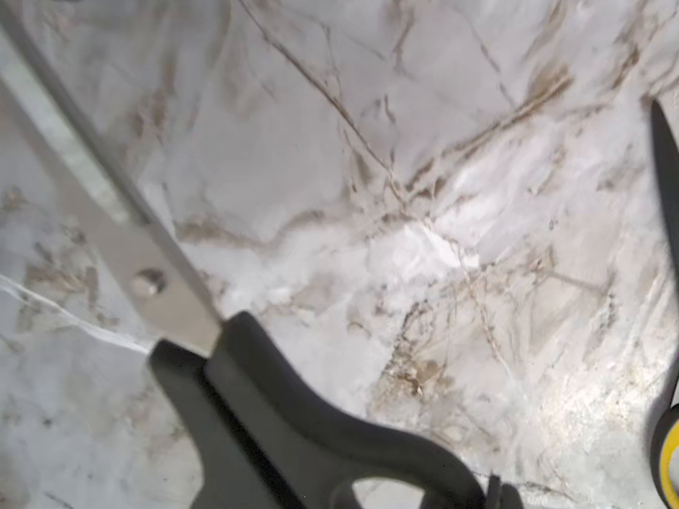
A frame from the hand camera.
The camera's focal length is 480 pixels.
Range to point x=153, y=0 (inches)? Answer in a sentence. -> Point x=153, y=0 is at a depth of 8.6 inches.
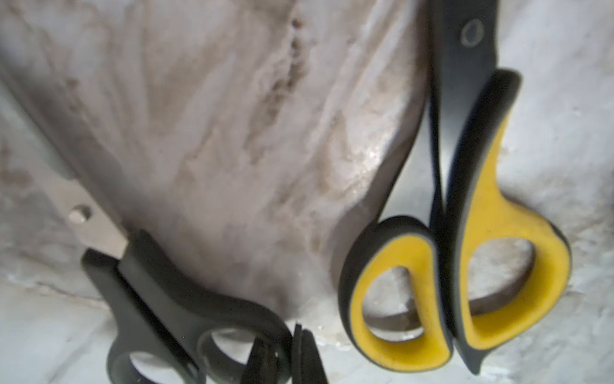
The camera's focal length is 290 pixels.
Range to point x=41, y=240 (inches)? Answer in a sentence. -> Point x=41, y=240 is at a depth of 3.1 inches.
